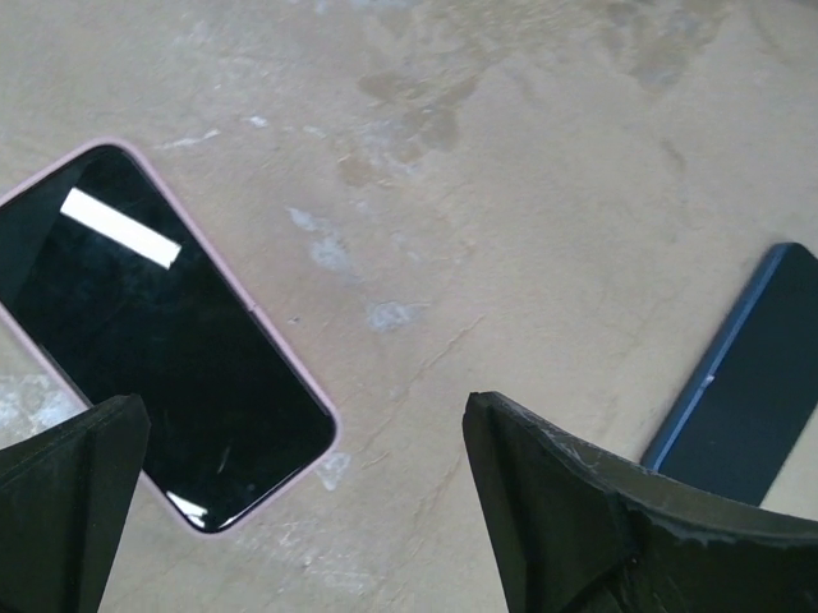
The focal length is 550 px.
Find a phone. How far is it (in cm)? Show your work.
Position in the image: (96, 268)
Edge pixels: (26, 182), (279, 492)
Size in the image = √((279 - 26)² + (492 - 182)²) = 400 px
Physical size ≈ 14.9 cm
Depth = focal length · physical size / size in the image = 550 · 14.9 / 400 = 20.5 cm
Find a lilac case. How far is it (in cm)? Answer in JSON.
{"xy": [119, 143], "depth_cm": 19.9}
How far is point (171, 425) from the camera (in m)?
0.208
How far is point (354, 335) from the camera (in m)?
0.234
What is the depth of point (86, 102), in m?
0.206
